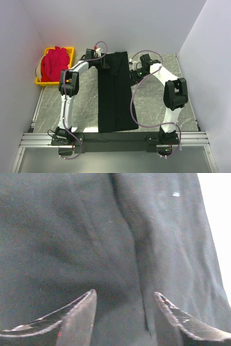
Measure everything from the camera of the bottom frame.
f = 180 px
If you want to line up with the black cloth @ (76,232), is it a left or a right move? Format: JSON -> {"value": "left"}
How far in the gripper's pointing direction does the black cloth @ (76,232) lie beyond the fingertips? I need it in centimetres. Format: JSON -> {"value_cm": 3.5}
